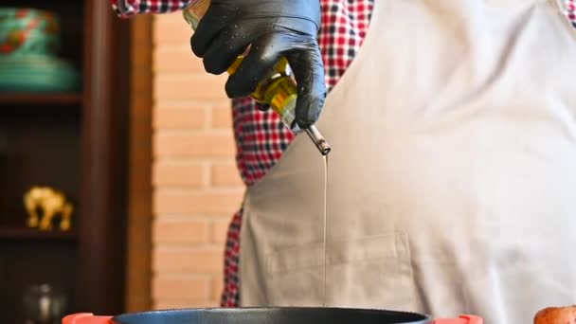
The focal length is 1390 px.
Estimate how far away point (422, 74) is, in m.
1.686
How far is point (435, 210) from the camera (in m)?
1.623
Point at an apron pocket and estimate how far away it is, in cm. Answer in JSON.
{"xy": [344, 273], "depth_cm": 164.6}
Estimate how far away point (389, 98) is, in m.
1.676
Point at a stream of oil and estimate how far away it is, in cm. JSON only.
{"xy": [324, 222], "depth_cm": 166.3}
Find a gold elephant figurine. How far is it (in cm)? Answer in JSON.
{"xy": [47, 207], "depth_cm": 284.9}
